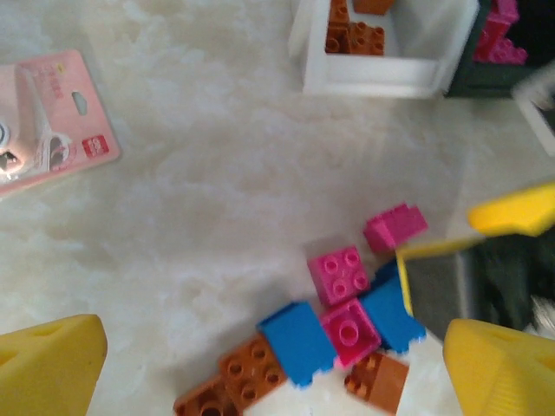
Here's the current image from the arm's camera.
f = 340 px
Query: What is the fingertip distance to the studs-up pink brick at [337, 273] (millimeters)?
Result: About 142 mm.
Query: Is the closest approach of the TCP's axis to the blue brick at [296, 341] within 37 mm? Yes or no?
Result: No.
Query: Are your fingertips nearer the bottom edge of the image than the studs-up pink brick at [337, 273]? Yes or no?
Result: Yes.
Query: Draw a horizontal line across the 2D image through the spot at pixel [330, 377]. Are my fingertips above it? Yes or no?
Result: Yes.
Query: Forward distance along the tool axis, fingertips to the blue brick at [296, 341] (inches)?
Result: About 3.0 in.
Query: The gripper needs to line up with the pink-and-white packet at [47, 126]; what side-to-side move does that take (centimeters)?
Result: Left by 15.8 cm.
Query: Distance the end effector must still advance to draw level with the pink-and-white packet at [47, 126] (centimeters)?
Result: About 16.5 cm.
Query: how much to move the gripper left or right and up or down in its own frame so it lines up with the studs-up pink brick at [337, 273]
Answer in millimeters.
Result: Right by 42 mm; down by 66 mm.
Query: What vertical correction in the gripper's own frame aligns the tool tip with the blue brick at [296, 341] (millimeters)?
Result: Down by 85 mm.
